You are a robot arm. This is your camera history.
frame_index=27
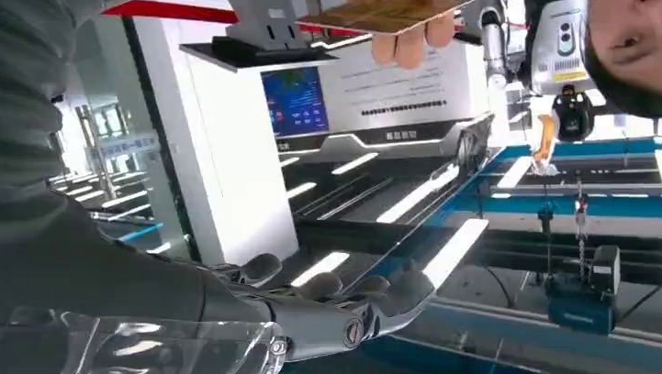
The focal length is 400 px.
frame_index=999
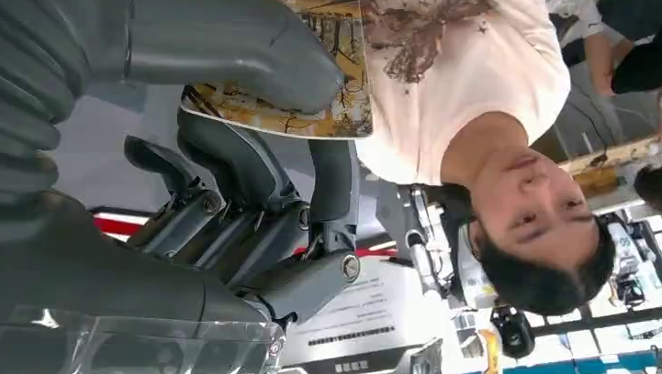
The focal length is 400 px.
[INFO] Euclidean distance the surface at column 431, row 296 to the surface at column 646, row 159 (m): 1.47
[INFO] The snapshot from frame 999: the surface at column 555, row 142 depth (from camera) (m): 2.20
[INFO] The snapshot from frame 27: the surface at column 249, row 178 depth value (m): 3.93
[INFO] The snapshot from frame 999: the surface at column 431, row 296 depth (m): 1.89
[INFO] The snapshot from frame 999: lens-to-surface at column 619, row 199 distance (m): 2.32
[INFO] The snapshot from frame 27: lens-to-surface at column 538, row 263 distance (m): 3.21
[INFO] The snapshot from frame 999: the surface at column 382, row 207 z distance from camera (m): 3.46
